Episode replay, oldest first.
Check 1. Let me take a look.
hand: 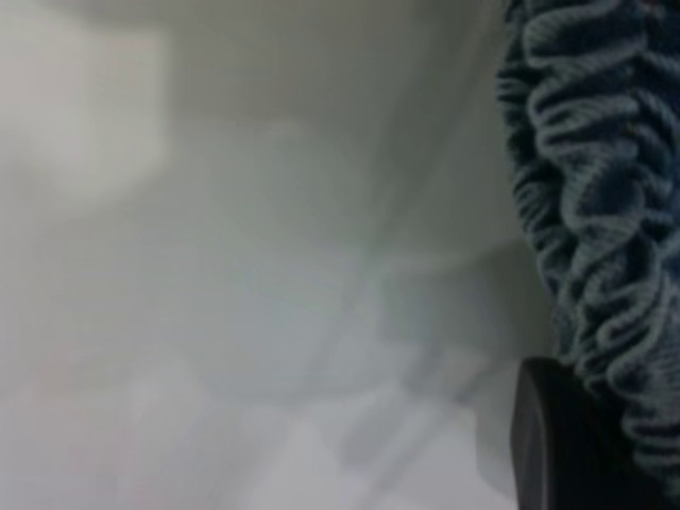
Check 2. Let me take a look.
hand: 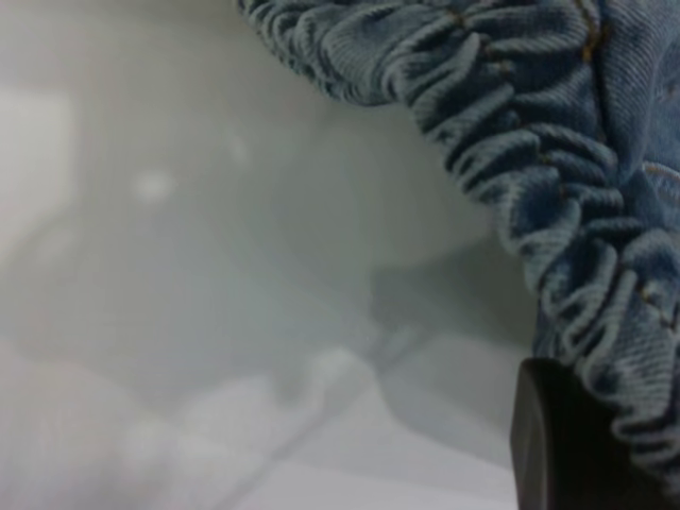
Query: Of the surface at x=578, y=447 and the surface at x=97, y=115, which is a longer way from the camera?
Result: the surface at x=97, y=115
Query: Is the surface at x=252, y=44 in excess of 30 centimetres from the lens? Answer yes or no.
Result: no
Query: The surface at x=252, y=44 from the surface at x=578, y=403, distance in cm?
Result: 14.1 centimetres
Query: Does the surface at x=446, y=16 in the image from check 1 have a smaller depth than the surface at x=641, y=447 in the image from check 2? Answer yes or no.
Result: no
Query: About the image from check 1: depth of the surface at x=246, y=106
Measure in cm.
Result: 15.0 centimetres
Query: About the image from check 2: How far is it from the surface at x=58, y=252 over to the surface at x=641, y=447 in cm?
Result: 16.3 centimetres
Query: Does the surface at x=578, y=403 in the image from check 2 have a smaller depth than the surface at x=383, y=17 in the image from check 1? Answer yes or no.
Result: yes
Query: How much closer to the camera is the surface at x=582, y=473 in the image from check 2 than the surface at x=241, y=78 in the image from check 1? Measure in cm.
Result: 6.0 centimetres
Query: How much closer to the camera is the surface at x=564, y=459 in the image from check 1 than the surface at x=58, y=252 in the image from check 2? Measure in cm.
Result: 10.4 centimetres
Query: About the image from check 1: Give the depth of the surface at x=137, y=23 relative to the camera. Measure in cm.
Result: 13.9 centimetres
